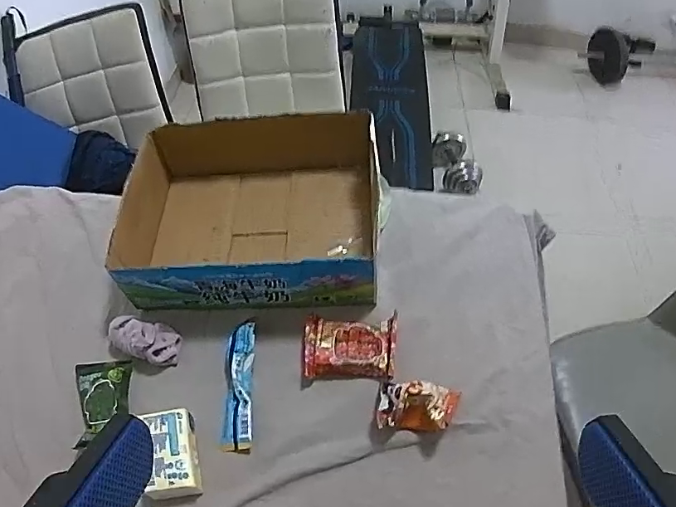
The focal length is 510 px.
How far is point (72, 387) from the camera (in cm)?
56.6
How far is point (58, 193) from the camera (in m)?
0.757
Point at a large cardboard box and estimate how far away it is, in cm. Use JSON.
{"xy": [260, 212], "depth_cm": 72.4}
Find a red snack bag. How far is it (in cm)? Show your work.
Position in the image: (338, 350)
Opposite edges: (303, 346), (394, 346)
Size in pixels = 394 - 303 = 91 px
True size ≈ 10.6 cm
Distance = focal length · true size / size in pixels = 510 · 10.6 / 91 = 59.4 cm
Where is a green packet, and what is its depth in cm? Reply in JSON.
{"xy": [104, 383], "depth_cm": 54.7}
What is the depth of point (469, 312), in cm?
63.3
